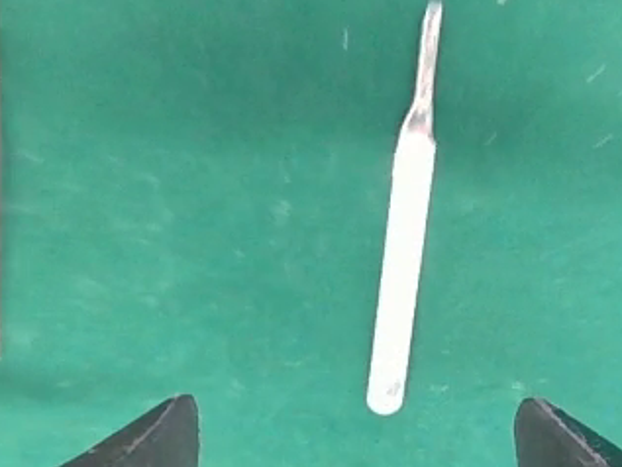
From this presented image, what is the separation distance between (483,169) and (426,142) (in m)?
0.017

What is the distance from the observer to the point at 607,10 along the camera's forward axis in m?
0.186

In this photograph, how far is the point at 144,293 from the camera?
23.9 centimetres

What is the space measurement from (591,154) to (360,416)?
0.113 m

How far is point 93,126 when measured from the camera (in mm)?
216

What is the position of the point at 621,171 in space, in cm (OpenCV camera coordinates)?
(8.3, -1.7, 20.3)

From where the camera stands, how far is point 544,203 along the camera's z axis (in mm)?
210

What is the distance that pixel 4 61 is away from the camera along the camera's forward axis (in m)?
0.211

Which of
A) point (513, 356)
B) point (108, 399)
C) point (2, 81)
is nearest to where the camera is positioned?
point (2, 81)

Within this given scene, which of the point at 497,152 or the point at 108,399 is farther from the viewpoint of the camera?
the point at 108,399

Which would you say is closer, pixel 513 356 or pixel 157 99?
pixel 157 99

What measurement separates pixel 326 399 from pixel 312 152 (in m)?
0.086

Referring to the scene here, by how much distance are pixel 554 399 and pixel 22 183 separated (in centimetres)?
17.4

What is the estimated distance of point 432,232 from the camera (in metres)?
0.218

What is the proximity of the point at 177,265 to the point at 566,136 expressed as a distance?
11.6 cm

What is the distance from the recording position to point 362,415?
0.252 meters

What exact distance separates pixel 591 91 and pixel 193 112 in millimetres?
103

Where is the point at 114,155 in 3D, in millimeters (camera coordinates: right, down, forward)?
(-54, -21, 219)

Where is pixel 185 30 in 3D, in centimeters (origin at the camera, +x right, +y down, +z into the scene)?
(-3.1, -5.0, 20.1)

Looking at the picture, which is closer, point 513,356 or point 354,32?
point 354,32

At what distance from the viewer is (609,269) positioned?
8.54 inches

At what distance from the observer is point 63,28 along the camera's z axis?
20.5 centimetres

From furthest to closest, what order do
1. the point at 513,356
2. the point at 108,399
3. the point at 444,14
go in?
the point at 108,399
the point at 513,356
the point at 444,14
